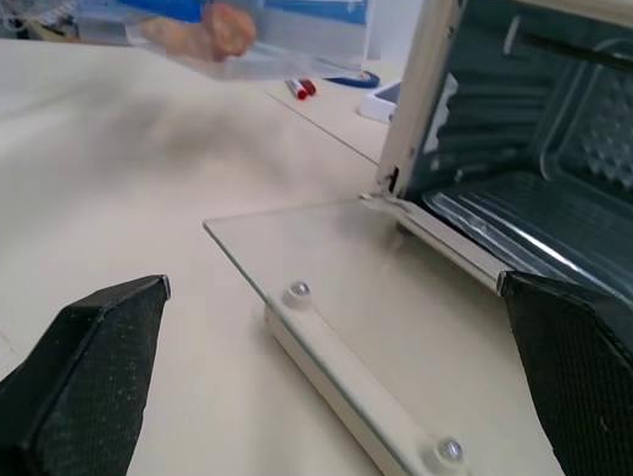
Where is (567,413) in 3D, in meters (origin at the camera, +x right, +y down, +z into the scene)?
(0.040, 0.028, 0.075)

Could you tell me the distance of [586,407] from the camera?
0.231 ft

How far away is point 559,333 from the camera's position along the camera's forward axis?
0.258ft

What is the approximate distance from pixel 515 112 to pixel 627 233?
0.414 ft

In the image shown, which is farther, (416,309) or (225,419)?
(416,309)

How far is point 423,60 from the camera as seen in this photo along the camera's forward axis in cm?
31.0

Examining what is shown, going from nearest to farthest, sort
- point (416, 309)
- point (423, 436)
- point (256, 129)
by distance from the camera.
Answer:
point (423, 436) < point (416, 309) < point (256, 129)

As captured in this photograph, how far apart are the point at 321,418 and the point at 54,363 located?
0.547 ft

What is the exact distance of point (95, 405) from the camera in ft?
0.219

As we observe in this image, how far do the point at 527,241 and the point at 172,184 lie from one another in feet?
0.864

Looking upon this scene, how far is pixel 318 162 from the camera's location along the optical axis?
46.3 cm

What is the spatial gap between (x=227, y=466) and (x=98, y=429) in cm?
13.5

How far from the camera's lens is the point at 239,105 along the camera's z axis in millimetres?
557

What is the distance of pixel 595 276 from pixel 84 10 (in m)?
1.067

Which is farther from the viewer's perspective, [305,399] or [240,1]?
[240,1]

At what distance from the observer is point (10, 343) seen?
0.711 feet

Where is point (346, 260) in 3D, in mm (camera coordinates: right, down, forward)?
(21, 15, 326)

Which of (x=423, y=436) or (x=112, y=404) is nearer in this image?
(x=112, y=404)

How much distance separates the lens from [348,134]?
1.804 feet

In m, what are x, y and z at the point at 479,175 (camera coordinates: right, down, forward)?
(0.133, -0.051, 0.392)

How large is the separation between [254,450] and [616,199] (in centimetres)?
37.1

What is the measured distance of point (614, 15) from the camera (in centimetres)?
23.0

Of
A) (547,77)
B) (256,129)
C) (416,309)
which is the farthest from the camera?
(256,129)
